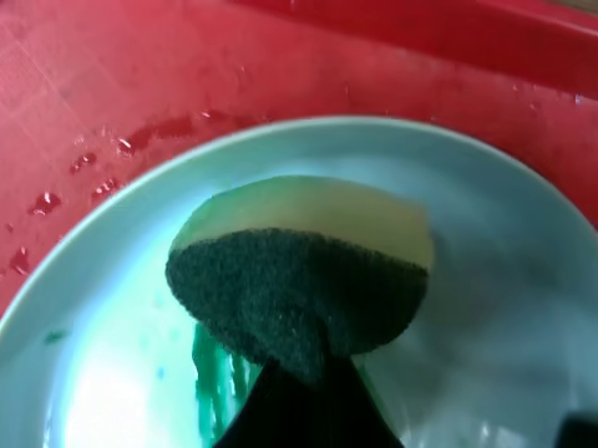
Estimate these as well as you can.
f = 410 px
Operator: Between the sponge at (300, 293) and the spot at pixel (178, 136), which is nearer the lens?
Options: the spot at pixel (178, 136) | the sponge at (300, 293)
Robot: the sponge at (300, 293)
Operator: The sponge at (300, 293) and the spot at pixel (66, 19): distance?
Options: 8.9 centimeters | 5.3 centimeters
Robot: 8.9 centimeters
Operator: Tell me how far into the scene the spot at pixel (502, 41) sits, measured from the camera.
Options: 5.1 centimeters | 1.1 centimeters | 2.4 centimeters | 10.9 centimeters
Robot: 10.9 centimeters
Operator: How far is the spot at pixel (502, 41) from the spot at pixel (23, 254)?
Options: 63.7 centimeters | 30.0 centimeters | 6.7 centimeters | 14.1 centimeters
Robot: 14.1 centimeters
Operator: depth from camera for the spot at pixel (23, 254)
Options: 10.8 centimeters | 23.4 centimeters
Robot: 10.8 centimeters
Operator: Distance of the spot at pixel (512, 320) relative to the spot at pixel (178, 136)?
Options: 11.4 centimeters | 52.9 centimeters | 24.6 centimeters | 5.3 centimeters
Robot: 11.4 centimeters
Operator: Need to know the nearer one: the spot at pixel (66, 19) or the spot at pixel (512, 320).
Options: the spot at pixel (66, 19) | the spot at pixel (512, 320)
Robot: the spot at pixel (66, 19)
